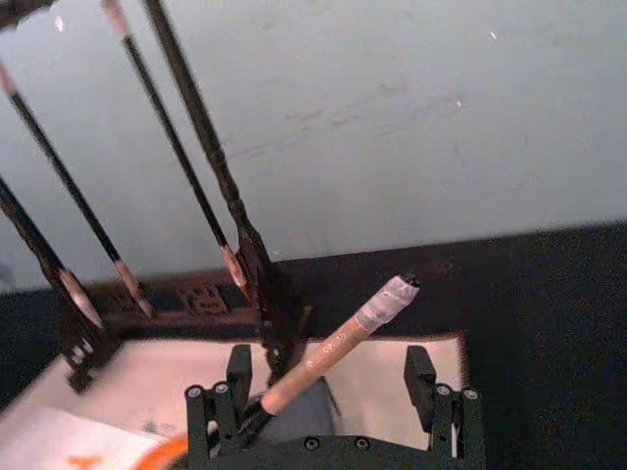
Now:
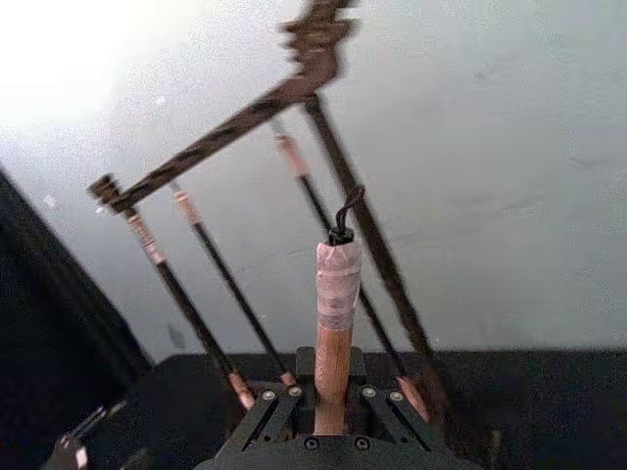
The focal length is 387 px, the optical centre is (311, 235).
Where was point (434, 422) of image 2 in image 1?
[250, 285]
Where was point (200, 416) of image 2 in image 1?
[31, 341]
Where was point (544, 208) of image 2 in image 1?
[358, 125]
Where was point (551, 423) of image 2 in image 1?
[350, 299]
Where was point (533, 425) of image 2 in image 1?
[338, 302]
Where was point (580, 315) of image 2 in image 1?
[382, 221]
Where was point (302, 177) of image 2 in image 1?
[126, 40]
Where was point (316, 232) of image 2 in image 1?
[163, 144]
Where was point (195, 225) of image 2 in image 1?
[13, 95]
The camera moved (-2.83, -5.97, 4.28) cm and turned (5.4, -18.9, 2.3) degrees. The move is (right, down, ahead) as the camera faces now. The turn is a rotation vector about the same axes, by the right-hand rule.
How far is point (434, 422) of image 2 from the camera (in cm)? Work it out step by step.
In image 1: (250, 285)
Lens distortion: small
Corrected for the turn = (250, 285) rotated by (-5.4, 18.9, -2.3) degrees = (382, 323)
Disparity in y = 323 - 422 = -99 px
Pixels from centre = 323 - 235 = 88 px
Depth = (focal length × move down - pixels from centre × move ahead) / disparity = (387 × (-5.97) - 88 × 4.28) / (-99) = (-2310.39 - 376.64) / (-99) = -2687.03 / (-99) = 27.1 cm
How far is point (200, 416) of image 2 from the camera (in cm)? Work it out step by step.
In image 1: (31, 341)
Lens distortion: small
Corrected for the turn = (31, 341) rotated by (-5.4, 18.9, -2.3) degrees = (192, 369)
Disparity in y = 369 - 416 = -47 px
Pixels from centre = 369 - 235 = 134 px
Depth = (focal length × move down - pixels from centre × move ahead) / disparity = (387 × (-5.97) - 134 × 4.28) / (-47) = (-2310.39 - 573.52) / (-47) = -2883.91 / (-47) = 61.4 cm
